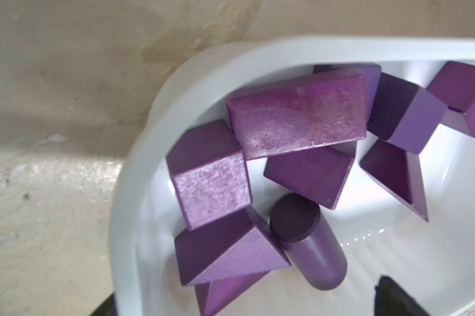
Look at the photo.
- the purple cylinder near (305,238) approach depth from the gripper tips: 4.0 cm
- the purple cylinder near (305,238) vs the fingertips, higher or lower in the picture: higher
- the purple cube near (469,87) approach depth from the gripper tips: 8.4 cm
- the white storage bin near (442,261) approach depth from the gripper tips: 7.6 cm
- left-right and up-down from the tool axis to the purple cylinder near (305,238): 2.3 cm to the right, then 2.0 cm down
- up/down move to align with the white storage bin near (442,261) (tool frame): 8.1 cm down
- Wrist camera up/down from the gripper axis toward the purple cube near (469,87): up
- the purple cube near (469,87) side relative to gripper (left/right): right
